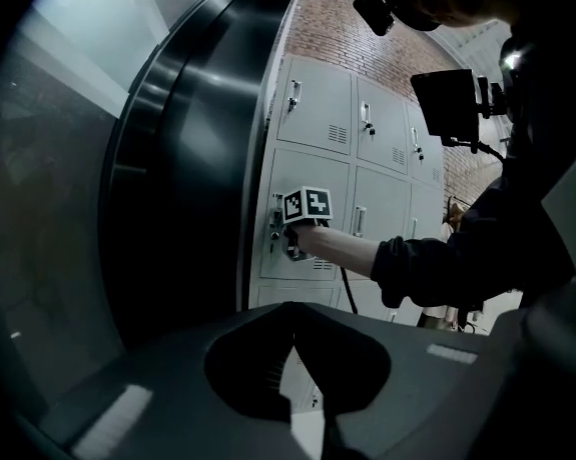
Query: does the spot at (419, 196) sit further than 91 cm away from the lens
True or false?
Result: False.
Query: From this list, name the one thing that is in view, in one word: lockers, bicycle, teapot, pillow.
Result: Lockers
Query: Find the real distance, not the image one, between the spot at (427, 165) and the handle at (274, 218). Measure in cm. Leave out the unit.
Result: 76.5
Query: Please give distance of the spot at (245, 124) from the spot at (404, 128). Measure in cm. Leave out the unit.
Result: 70.1
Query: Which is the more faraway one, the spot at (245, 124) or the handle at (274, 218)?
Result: handle at (274, 218)
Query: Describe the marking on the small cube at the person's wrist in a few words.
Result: Black and white square marker pattern
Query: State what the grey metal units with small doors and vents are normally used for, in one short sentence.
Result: They are normally used for storing belongings securely.
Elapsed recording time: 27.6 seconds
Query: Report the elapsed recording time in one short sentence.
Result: The elapsed recording time is 27.6 seconds.
